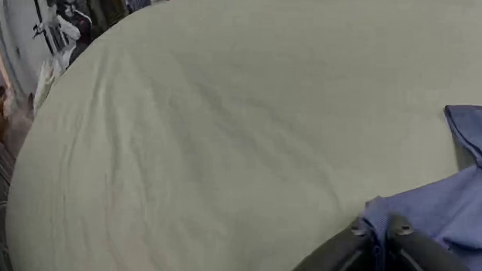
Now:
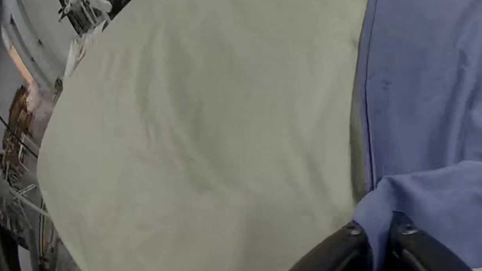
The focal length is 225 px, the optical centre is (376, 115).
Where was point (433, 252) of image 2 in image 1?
on the gripper
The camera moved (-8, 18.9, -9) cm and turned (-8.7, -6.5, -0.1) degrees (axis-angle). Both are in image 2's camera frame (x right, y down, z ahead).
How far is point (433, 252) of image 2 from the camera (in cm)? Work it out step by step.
In image 1: it moves with the camera, so can't triangulate
Depth by eye ≈ 8.4 cm
